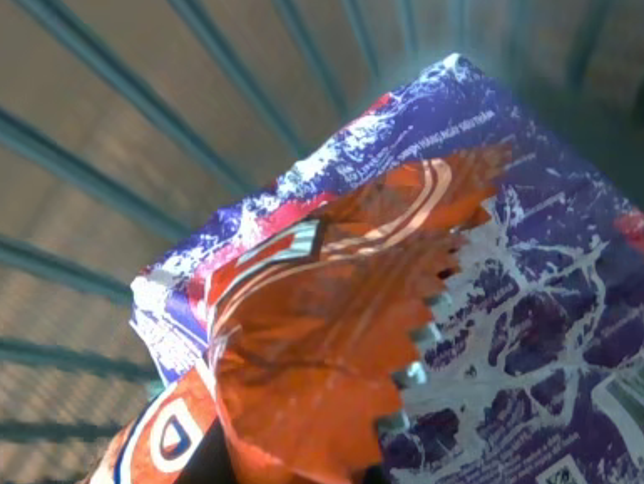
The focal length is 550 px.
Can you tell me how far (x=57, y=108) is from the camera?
164mm

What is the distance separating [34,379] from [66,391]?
23mm

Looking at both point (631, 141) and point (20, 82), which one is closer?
point (20, 82)

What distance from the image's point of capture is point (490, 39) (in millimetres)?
291

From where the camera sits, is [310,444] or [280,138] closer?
[310,444]

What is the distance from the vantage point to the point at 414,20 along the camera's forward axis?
0.973 ft

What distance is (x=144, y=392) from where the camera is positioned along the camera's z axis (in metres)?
0.289

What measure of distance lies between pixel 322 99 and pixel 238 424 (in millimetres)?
232

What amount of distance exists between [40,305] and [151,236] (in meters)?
0.052

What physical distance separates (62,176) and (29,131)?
0.022m

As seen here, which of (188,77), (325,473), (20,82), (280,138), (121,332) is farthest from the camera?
(280,138)

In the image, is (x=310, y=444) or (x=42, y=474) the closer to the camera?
(x=310, y=444)

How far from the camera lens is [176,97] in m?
0.202

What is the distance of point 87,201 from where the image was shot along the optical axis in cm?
19.3

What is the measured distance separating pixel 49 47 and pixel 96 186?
0.183 ft

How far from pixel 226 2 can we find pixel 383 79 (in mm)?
141

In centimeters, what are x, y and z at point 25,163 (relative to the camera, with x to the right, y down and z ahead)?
(-9.5, -2.5, 16.5)

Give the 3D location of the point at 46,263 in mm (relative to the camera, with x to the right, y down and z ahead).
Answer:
(-102, 8, 193)

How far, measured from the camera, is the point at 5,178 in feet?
0.532

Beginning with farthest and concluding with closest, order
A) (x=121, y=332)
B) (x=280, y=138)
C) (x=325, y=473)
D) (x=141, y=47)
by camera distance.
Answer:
(x=280, y=138)
(x=121, y=332)
(x=141, y=47)
(x=325, y=473)

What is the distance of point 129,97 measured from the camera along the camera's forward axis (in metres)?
0.184

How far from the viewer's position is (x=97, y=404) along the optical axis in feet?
0.857

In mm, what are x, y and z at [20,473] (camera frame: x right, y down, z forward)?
(-140, 107, 243)
